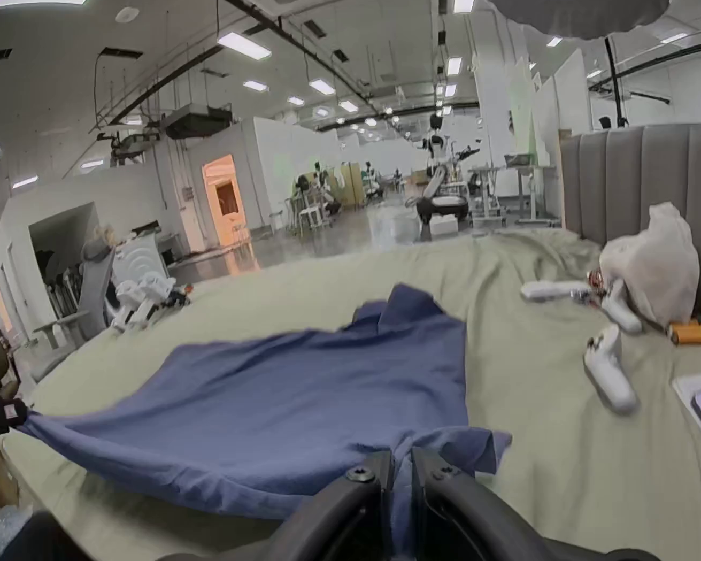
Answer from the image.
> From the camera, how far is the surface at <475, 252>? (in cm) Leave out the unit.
84.9
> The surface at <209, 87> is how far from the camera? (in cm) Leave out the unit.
621.6
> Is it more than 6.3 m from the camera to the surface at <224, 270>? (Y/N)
N
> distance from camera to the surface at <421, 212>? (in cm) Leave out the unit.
411.9
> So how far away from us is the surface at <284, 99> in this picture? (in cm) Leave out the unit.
719.0
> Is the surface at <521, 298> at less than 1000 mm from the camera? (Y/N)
Y
